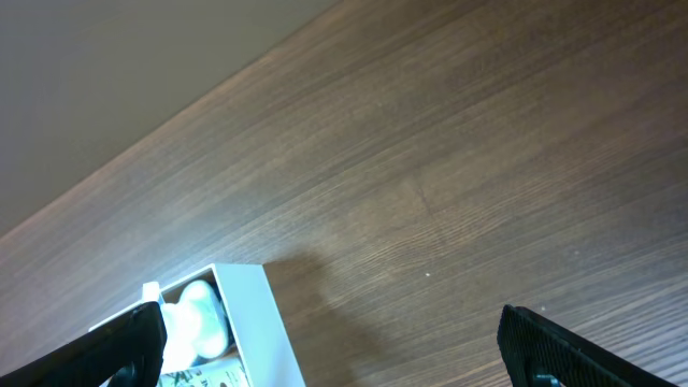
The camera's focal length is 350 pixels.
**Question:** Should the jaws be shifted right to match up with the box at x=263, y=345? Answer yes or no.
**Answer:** No.

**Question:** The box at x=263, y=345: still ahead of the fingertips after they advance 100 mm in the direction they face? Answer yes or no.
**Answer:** Yes.

